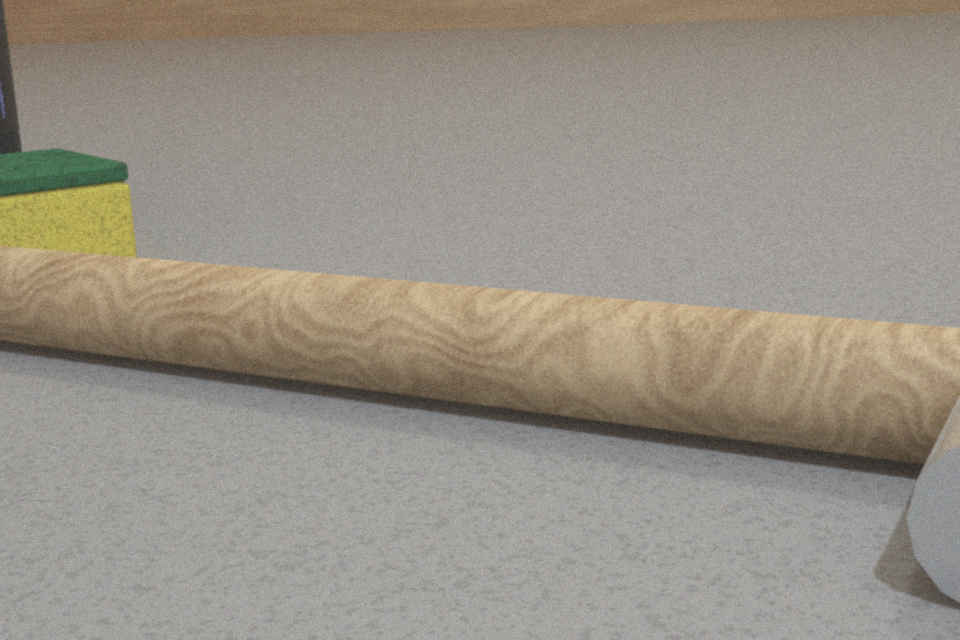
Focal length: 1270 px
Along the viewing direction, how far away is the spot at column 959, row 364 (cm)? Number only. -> 21.5
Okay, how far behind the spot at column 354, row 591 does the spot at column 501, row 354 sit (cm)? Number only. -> 6.3
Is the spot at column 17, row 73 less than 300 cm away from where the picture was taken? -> yes
